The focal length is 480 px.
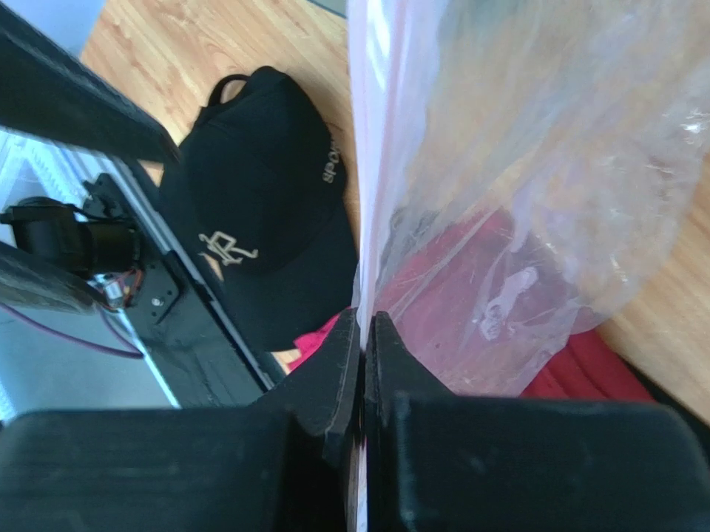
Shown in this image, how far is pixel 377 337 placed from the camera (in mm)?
116

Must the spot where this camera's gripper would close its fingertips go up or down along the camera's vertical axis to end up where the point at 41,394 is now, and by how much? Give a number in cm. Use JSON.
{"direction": "down", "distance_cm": 18.6}

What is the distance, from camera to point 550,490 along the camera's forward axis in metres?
0.030

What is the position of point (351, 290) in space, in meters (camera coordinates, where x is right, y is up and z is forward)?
(-0.003, -0.022, 0.431)

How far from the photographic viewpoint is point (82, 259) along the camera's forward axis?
0.504m

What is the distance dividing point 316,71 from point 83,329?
49.1 cm

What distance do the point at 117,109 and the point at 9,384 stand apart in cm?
89.9

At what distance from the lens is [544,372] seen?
32.8 cm

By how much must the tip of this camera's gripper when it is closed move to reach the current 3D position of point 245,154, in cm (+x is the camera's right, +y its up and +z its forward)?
(-8.7, 10.5, 22.6)

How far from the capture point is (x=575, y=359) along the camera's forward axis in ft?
1.063

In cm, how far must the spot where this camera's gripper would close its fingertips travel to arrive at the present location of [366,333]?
2.7

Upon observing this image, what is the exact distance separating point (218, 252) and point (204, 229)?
0.027 metres

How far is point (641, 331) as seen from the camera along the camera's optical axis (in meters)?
0.330

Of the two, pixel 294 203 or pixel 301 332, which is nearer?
pixel 294 203

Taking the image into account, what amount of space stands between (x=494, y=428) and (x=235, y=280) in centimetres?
46.3

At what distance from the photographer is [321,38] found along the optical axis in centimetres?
43.8

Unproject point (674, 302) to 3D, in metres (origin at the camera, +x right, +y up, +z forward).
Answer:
(0.218, -0.025, 0.318)

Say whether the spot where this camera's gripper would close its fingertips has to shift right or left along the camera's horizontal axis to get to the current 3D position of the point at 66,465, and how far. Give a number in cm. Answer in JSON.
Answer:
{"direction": "left", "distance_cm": 2.1}

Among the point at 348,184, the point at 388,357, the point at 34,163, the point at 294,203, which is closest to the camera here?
the point at 388,357

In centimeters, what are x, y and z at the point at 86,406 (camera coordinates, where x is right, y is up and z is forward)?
(-38.6, -20.1, 68.7)

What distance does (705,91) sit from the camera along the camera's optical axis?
0.295 metres

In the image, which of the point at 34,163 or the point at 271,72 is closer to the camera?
the point at 271,72

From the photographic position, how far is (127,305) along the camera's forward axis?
606 mm

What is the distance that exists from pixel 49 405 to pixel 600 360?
0.782 meters

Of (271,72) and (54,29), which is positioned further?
(54,29)

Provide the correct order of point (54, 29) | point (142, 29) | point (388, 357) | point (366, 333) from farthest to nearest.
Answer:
1. point (54, 29)
2. point (142, 29)
3. point (366, 333)
4. point (388, 357)

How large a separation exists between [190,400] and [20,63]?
52.7cm
